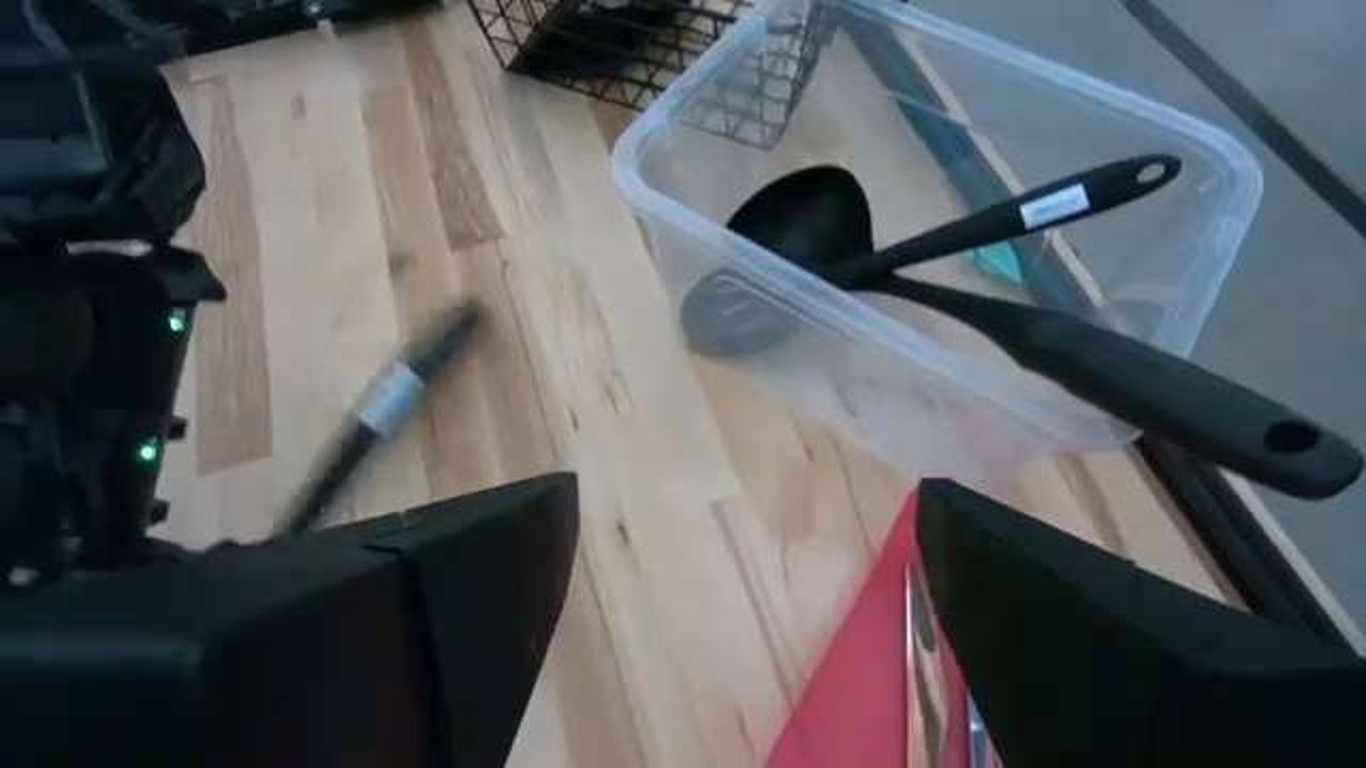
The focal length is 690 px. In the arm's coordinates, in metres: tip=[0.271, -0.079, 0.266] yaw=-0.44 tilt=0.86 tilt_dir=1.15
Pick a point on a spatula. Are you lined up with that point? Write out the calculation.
Spatula: pixel (812, 235)
Where the gripper would land if it went straight down: (715, 688)
Gap right in the image ≈ 0.067 m
Gap up in the image ≈ 0.267 m
Image right, in the arm's axes = (cos(yaw), sin(yaw)) = (cos(-0.44), sin(-0.44)) = (0.905, -0.426)
Image up, in the arm's axes = (-sin(yaw), cos(yaw)) = (0.426, 0.905)
Move = gap right * image right + gap up * image up = 0.067 * (0.905, -0.426) + 0.267 * (0.426, 0.905) = (0.174, 0.213) m
Goal = tip + move = (0.271, -0.079) + (0.174, 0.213) = (0.445, 0.134) m
Length of the move = sqrt(0.174^2 + 0.213^2) = 0.275 m
Lined up (within 0.02 m)? 0.275 >= 0.02, so no
